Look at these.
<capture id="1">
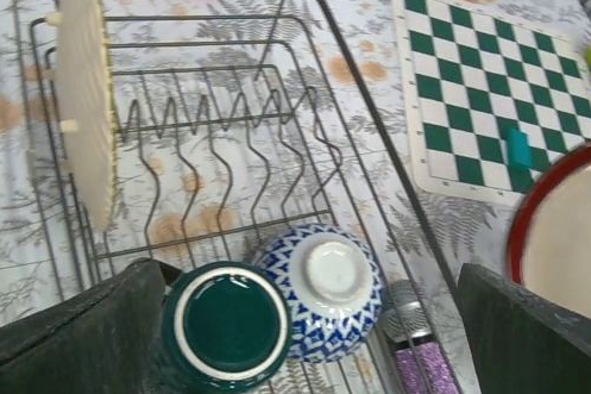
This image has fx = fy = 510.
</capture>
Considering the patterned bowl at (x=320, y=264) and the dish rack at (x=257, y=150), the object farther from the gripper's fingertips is the dish rack.
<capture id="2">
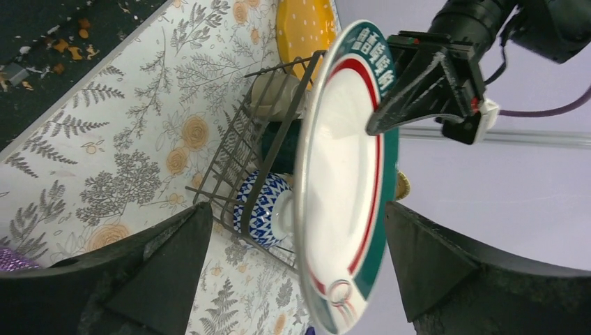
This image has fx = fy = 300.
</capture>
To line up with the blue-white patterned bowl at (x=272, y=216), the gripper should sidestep left.
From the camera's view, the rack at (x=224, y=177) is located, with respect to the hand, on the left.
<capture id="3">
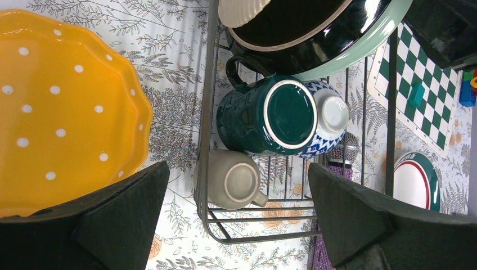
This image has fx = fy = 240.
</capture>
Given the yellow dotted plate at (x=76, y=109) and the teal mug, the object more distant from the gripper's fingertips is the yellow dotted plate.
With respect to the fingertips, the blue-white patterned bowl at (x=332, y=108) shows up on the right side of the frame.
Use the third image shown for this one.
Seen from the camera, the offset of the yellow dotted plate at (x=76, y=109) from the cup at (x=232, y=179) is 15.7 centimetres to the left, 7.0 centimetres up and 0.0 centimetres back.
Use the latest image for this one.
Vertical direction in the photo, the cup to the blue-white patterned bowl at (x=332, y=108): up.
